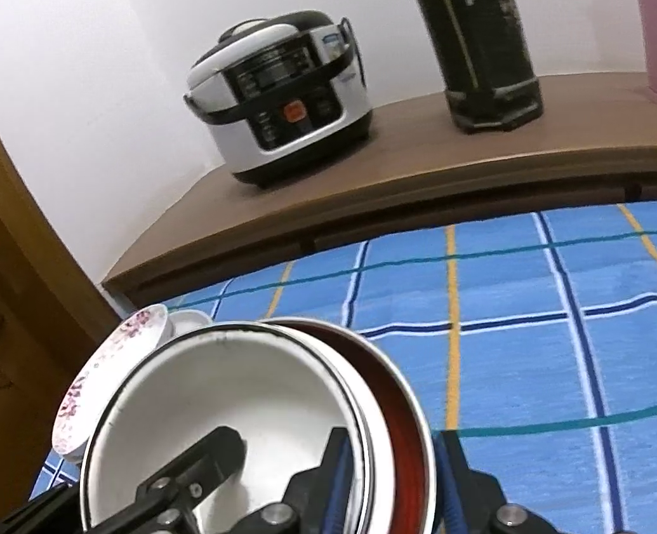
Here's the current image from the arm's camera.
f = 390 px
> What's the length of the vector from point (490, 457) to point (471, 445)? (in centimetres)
1.2 centimetres
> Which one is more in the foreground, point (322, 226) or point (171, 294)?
Point (322, 226)
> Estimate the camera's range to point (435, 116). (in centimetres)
50.7 centimetres
